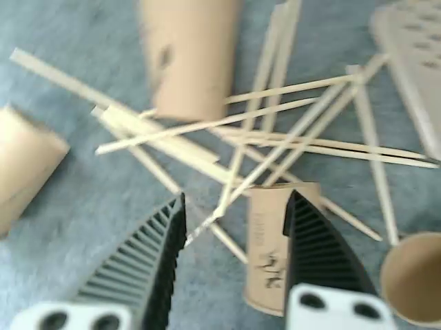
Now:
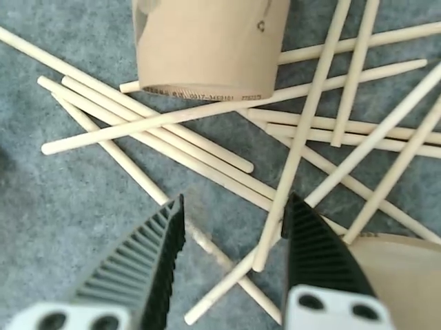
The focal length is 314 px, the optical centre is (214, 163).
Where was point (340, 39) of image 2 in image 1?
[265, 87]
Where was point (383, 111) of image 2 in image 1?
[290, 127]
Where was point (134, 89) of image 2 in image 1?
[148, 114]
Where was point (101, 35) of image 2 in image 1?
[129, 83]
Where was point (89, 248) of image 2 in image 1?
[120, 208]
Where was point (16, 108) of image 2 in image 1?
[79, 125]
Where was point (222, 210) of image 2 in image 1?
[200, 185]
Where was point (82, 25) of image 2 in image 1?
[117, 78]
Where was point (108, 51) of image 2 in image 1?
[133, 92]
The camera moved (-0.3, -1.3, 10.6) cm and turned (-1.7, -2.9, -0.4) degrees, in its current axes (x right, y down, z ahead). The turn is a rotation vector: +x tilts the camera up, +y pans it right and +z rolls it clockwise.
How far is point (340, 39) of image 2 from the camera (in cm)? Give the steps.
In image 1: (265, 87)
Lens distortion: small
With the camera's turn undone = (265, 87) rotated by (1.7, 2.9, 0.4) degrees = (282, 77)
Disparity in x = 282 - 340 = -58 px
Pixels from centre = 282 - 214 = 68 px
Depth = (focal length · move right - pixels from centre · move ahead) / disparity = (314 · (-0.3) - 68 · 10.6) / (-58) = (-94.2 - 720.8) / (-58) = -815 / (-58) = 14.1 cm
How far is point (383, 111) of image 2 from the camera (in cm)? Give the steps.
In image 1: (290, 127)
Lens distortion: small
With the camera's turn undone = (290, 127) rotated by (1.7, 2.9, 0.4) degrees = (308, 118)
Disparity in x = 308 - 383 = -75 px
Pixels from centre = 308 - 214 = 94 px
Depth = (focal length · move right - pixels from centre · move ahead) / disparity = (314 · (-0.3) - 94 · 10.6) / (-75) = (-94.2 - 996.4) / (-75) = -1090.6 / (-75) = 14.5 cm
